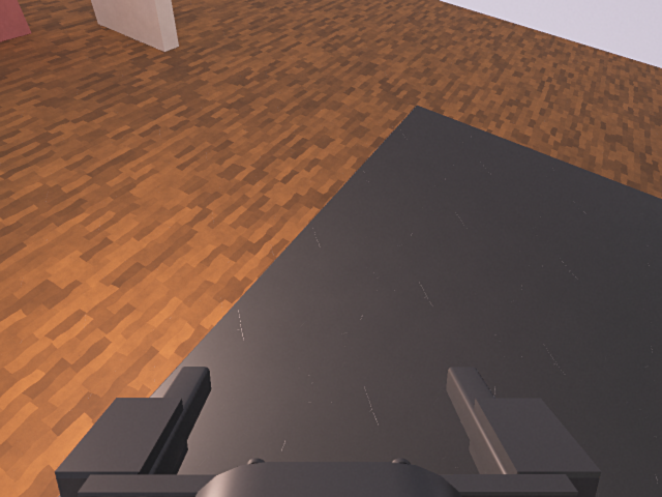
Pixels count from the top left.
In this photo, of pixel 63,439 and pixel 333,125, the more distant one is pixel 333,125.
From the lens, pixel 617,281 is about 63.0 centimetres away.
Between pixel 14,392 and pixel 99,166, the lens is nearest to pixel 14,392.
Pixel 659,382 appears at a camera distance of 51.4 centimetres.
